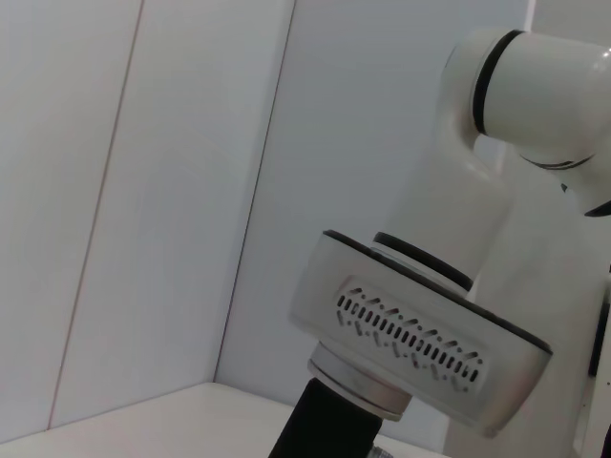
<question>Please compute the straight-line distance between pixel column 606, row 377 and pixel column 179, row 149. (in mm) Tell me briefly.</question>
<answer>1461 mm or so.</answer>
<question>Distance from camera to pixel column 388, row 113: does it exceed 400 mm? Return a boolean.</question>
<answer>True</answer>
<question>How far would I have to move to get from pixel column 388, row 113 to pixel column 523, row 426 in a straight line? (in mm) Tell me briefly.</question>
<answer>Best guess: 1168 mm.</answer>
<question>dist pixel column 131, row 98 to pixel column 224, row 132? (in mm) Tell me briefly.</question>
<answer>Close to 231 mm.</answer>
